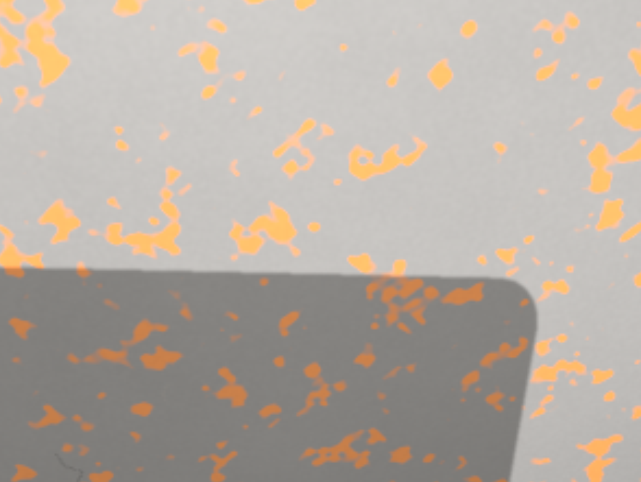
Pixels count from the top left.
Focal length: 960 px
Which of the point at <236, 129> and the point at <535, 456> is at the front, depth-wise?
the point at <236, 129>
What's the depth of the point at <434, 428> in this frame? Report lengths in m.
roughly 0.120 m
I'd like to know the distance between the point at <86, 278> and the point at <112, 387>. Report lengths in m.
roughly 0.016 m
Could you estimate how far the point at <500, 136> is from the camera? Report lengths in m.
roughly 0.098 m
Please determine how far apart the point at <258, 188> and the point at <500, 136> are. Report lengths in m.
roughly 0.025 m
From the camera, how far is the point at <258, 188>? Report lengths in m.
roughly 0.098 m
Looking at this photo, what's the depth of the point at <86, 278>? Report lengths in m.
roughly 0.102 m
